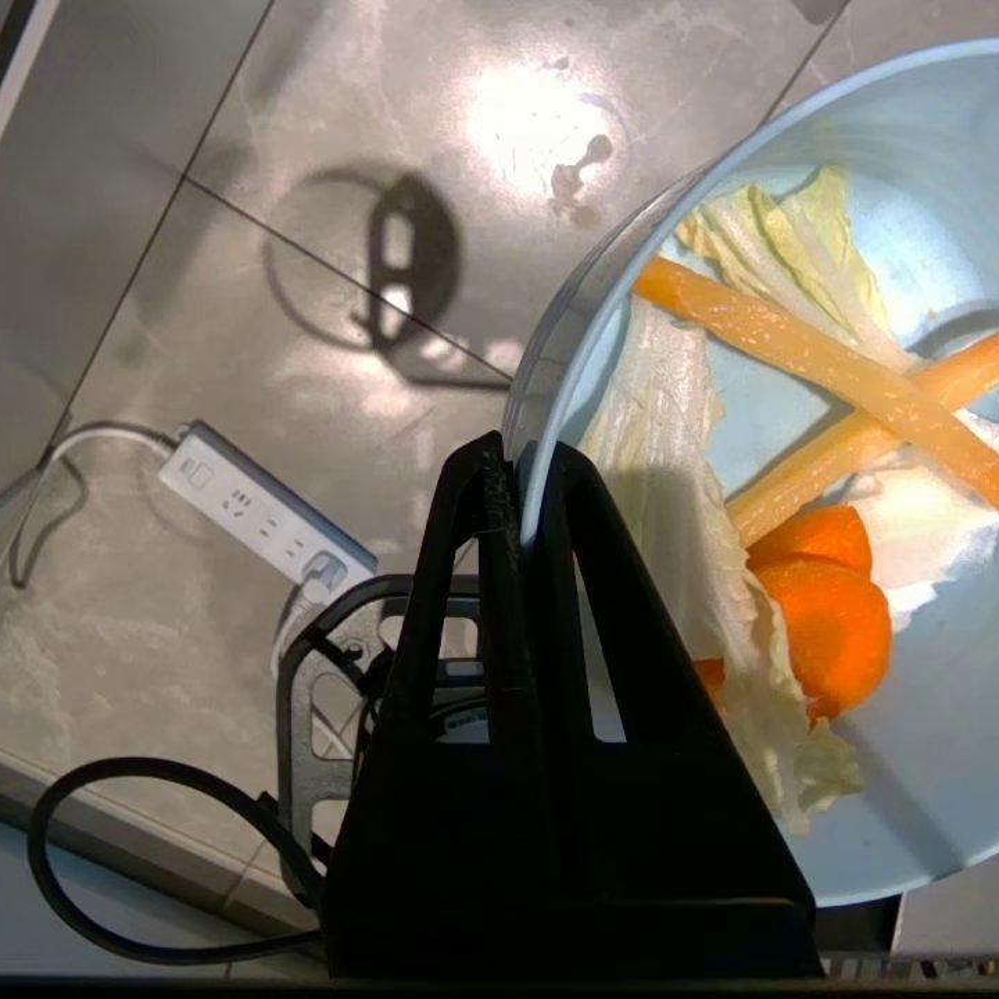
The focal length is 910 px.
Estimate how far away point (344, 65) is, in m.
0.692
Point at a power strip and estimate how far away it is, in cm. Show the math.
Location: (212, 473)
Endpoints: (247, 545), (289, 490)
Size in the image = sqrt((289 - 247)**2 + (545 - 490)**2) = 69 px
True size ~ 6.2 cm
Depth = focal length * true size / size in the image = 910 * 6.2 / 69 = 81.8 cm
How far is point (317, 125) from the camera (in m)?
0.709
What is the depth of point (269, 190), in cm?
72.8
